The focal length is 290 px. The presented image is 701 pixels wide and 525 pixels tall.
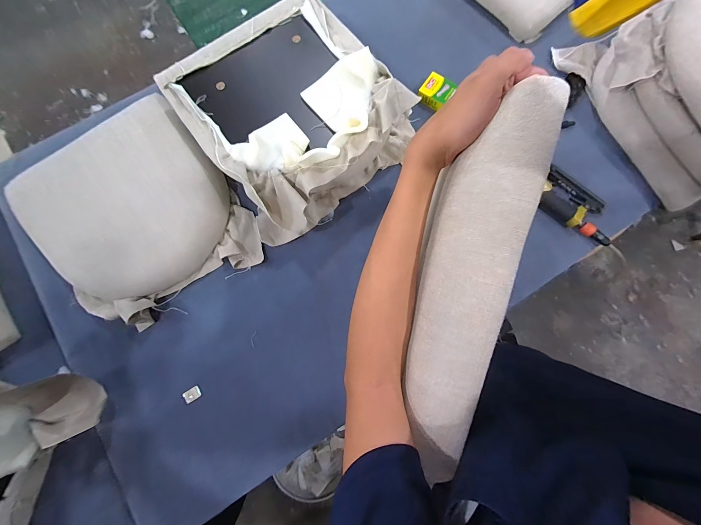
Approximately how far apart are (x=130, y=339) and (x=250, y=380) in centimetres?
30.8

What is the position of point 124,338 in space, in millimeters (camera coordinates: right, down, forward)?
(-539, 181, 705)

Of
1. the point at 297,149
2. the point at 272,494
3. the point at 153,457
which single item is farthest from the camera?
the point at 272,494

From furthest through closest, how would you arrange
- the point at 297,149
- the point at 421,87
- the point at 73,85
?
the point at 73,85
the point at 421,87
the point at 297,149

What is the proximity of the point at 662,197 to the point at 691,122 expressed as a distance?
0.568 ft

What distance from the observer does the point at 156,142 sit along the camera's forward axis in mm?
717

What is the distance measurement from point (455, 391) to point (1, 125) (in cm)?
253.3

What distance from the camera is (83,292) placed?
67.7 cm

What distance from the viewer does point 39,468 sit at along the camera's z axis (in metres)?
0.654

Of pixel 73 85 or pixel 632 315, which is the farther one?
pixel 73 85

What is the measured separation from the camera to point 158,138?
72.1cm

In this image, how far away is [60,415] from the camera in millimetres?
618

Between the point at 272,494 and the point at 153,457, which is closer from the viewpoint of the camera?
the point at 153,457

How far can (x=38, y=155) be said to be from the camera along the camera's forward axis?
2.620 feet

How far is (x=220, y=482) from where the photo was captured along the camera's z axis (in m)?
0.659

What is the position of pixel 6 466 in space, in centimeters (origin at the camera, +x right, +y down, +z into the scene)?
(-71.5, 42.5, 61.4)

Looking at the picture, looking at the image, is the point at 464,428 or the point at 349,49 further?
the point at 349,49

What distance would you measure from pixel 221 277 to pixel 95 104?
173.8 cm

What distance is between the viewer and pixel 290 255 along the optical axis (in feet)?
2.431

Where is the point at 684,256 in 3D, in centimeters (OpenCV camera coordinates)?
(162.7, -3.1, 143.6)

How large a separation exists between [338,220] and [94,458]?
781 mm

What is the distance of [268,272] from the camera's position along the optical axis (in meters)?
0.731

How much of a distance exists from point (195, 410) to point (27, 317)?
1.510 feet
